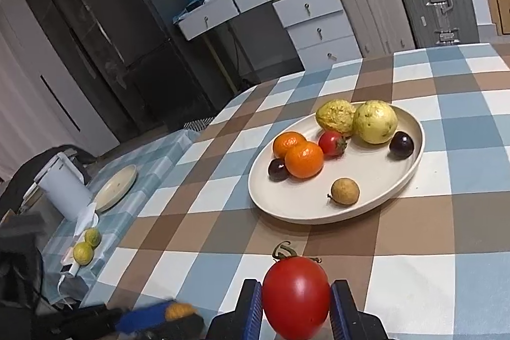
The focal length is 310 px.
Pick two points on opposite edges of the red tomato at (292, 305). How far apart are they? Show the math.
Physical size ≈ 3.5 cm
Edges: (281, 336), (310, 257)
Size in the image = √((310 − 281)² + (336 − 257)²) = 84 px
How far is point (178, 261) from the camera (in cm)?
34.1
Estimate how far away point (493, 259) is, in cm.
19.2
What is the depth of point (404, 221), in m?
0.25
